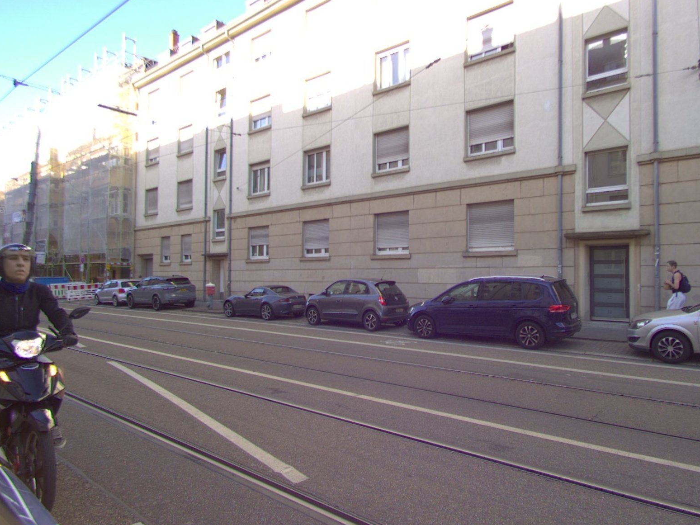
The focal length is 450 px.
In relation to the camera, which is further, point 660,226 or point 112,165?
point 112,165

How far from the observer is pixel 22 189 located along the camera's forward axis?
42.9 meters

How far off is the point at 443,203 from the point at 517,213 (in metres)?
2.77

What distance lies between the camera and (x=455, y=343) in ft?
36.4

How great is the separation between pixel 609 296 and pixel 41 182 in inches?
1709

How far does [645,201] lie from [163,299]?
19514mm

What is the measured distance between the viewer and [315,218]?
2039 cm

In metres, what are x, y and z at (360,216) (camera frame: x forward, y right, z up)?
(18.68, 0.46, 1.84)

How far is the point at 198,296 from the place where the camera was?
2651 cm

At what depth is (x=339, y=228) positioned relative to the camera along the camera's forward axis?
19.4 meters

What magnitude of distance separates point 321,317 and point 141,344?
585cm

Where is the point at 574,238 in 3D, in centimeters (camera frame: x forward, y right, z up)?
(1317, 669, 70)

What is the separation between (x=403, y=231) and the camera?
57.2 feet

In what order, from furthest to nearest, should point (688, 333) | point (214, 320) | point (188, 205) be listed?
point (188, 205)
point (214, 320)
point (688, 333)

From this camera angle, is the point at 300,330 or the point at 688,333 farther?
the point at 300,330

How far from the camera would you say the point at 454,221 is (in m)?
15.8

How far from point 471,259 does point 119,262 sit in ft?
91.0

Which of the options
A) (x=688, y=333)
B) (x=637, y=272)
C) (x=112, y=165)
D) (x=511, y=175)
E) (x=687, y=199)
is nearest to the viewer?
(x=688, y=333)

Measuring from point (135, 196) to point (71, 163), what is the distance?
281 inches

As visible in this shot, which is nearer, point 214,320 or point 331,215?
point 214,320

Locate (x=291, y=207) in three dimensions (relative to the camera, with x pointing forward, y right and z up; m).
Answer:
(21.33, -2.72, 2.51)

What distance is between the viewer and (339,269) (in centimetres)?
1929

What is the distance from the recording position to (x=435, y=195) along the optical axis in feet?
53.5
